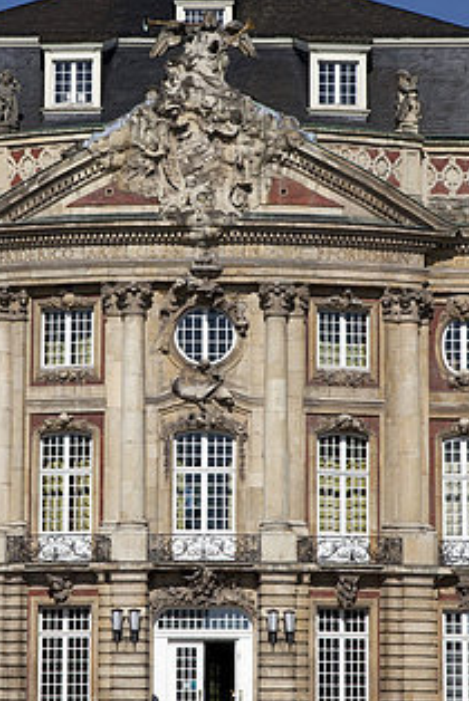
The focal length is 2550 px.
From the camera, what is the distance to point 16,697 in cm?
6961

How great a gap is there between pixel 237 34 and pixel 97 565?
15.5 m

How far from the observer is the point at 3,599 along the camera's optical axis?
6993 cm

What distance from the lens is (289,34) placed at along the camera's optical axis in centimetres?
7406

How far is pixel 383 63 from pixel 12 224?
1217 cm

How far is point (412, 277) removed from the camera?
7142cm

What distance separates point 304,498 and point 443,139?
11.2m

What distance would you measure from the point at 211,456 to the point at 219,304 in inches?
165

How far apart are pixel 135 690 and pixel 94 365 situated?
29.5 ft

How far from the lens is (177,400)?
229 feet

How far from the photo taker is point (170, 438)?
69.8 m

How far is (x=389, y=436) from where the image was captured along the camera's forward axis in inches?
2790

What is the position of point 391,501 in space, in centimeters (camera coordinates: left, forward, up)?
(-436, 7064, -417)

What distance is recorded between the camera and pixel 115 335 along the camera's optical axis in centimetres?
6991

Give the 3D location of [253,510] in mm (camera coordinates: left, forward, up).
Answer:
(-518, 69724, -4365)

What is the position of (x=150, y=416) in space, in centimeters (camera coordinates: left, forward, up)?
(229, 6977, -180)

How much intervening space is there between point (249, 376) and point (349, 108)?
28.8ft

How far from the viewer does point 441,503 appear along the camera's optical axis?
235 ft
